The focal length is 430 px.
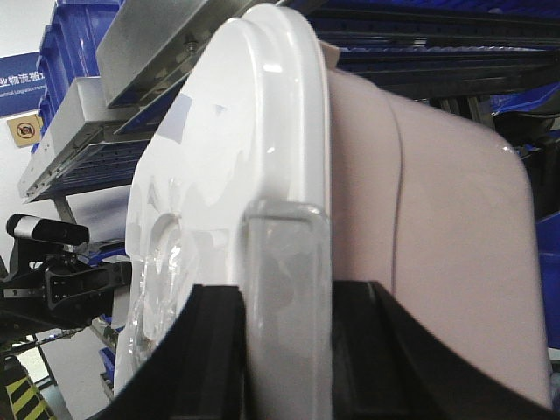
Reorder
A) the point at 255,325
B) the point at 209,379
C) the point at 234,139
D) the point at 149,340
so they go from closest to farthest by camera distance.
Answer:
the point at 209,379 → the point at 255,325 → the point at 234,139 → the point at 149,340

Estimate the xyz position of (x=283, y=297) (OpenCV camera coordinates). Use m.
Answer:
(0.000, 0.023, 0.095)

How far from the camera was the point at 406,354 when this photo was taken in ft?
0.252

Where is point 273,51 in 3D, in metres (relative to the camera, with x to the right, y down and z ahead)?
(-0.003, -0.040, 0.124)

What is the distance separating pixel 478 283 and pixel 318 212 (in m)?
0.077

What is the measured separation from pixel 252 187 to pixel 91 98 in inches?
23.21

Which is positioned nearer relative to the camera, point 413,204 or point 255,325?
point 255,325

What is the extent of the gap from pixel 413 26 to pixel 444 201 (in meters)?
0.476

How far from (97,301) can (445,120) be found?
1.153 ft

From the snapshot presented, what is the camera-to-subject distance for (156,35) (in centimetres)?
41.0

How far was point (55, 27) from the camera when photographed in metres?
0.799

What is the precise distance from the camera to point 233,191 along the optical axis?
0.126m

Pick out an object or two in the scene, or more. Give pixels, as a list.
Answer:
- clear clasp (285, 253)

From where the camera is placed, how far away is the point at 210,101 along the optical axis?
6.05 inches

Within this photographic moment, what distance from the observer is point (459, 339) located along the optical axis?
0.143 meters

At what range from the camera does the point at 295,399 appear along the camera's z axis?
92 millimetres

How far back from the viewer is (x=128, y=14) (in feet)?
1.510

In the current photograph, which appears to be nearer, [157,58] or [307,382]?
[307,382]
